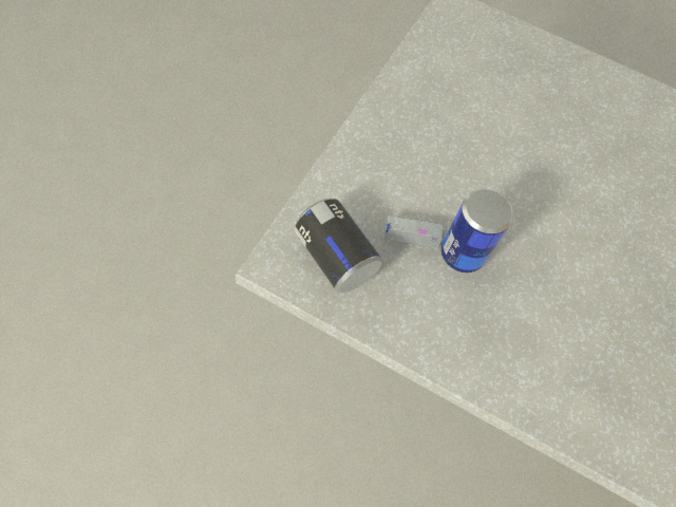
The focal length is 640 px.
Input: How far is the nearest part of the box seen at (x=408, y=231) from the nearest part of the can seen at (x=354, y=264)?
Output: 3.9 centimeters
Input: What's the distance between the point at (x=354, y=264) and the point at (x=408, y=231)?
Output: 11.8 centimeters
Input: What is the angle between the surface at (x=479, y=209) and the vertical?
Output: 90 degrees
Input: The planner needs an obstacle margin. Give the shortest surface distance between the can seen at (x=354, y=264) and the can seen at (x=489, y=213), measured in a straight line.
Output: 9.7 centimeters
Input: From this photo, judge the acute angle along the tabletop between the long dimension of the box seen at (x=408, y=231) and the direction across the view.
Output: 8 degrees
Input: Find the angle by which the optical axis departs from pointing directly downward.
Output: 28 degrees
